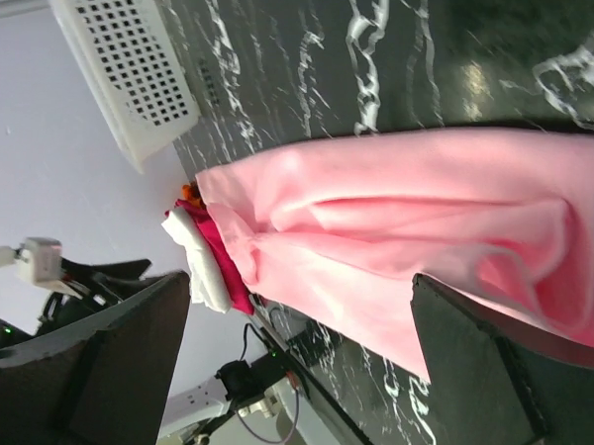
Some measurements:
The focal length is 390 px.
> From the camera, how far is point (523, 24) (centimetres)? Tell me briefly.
Somewhere near 12.6 cm.
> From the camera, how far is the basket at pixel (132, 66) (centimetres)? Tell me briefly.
Around 46.4 cm.
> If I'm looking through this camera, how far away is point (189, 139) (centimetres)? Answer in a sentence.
Its depth is about 67.8 cm.
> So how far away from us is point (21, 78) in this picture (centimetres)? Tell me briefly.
72.8 cm or so.
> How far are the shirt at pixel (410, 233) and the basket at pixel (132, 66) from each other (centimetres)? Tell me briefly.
approx 41.1 cm
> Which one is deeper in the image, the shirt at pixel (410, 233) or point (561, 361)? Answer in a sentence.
It would be the shirt at pixel (410, 233).
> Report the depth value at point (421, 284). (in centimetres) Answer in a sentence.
I'd estimate 13.5 cm.
